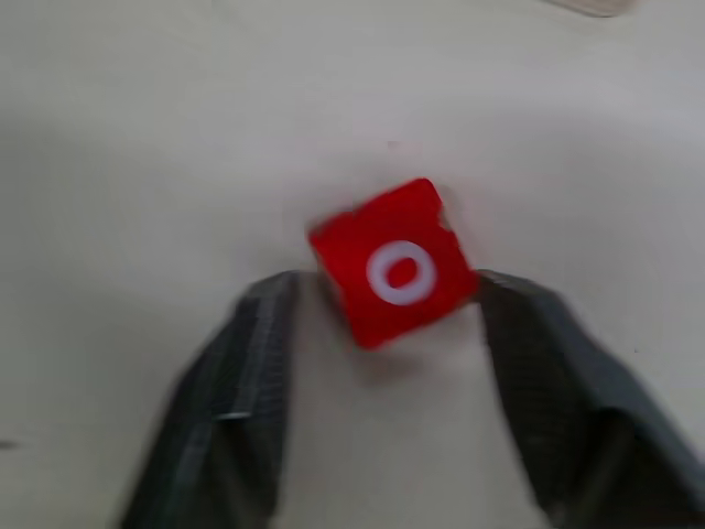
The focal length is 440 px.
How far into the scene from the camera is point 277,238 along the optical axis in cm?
10.0

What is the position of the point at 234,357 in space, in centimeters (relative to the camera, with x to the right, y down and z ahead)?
(-1.8, 1.5, 6.8)

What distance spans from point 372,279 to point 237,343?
0.037 metres

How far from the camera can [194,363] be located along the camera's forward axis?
0.070 m

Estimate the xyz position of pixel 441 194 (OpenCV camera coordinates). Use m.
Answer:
(0.023, -0.017, 0.106)

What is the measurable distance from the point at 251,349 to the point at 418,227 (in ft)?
0.162

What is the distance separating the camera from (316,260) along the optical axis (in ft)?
0.333

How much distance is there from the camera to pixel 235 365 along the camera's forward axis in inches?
2.63

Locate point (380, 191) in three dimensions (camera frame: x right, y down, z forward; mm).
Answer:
(8, -17, 105)

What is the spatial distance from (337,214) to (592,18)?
0.299 ft

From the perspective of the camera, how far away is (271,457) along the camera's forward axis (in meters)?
0.069

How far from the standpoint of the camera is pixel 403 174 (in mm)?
106

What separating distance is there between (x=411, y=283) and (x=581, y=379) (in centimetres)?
4.3

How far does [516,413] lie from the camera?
0.080 m

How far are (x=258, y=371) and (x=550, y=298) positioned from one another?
0.172 ft

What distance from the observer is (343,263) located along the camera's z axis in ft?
0.318

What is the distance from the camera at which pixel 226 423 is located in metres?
0.060
